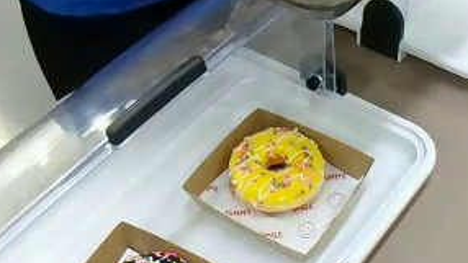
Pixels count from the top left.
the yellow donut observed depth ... 0.58 meters
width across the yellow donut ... 0.09 meters
